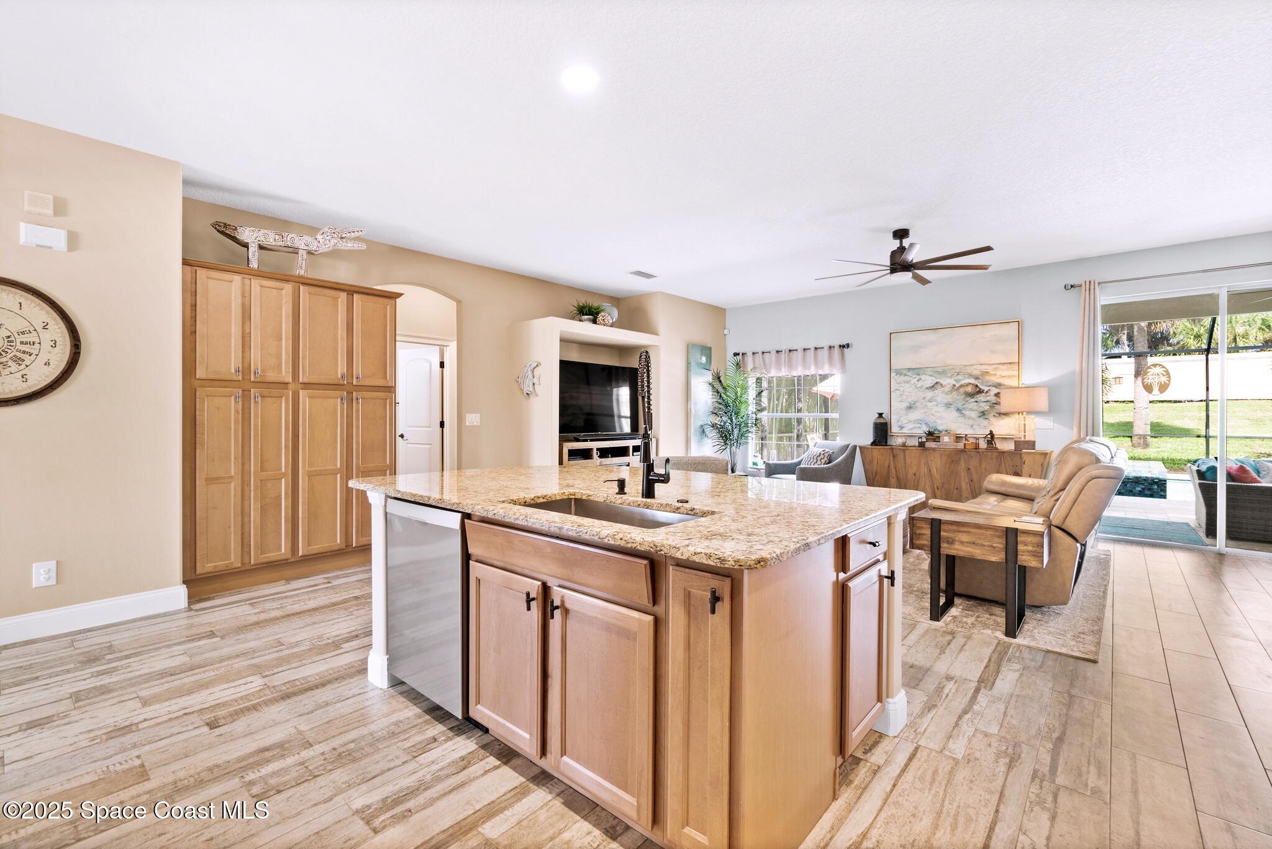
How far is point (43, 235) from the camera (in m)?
2.92
